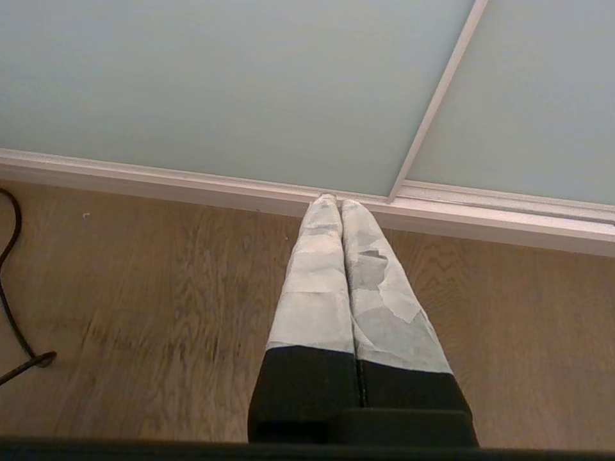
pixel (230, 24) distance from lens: 45.1 centimeters.
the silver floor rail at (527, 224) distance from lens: 73.3 centimeters.
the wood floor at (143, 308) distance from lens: 69.2 centimeters.
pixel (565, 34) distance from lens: 42.7 centimeters.
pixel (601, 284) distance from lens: 77.5 centimeters.
